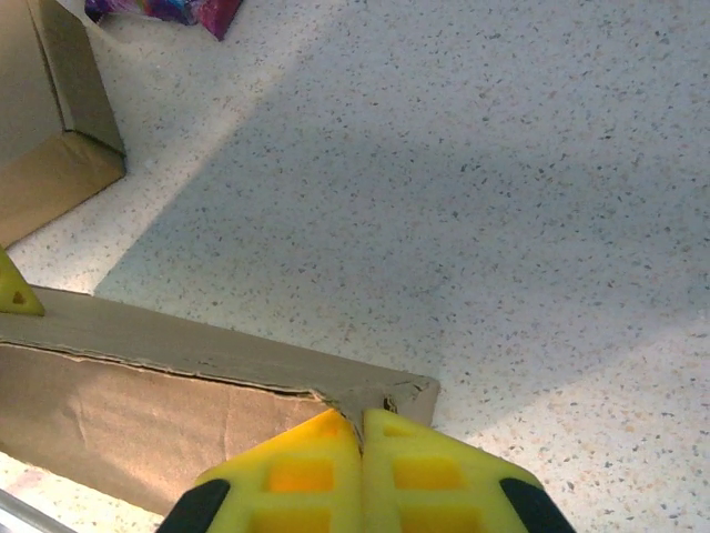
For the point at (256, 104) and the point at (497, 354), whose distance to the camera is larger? the point at (256, 104)
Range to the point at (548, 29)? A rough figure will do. 0.29 m
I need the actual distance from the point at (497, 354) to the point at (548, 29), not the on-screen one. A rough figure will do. 0.22 m
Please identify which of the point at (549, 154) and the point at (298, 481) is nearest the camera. the point at (298, 481)
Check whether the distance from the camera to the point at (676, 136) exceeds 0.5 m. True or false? false
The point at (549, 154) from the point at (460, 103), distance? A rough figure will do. 0.07 m
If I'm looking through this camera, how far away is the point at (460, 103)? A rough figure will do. 0.29 m
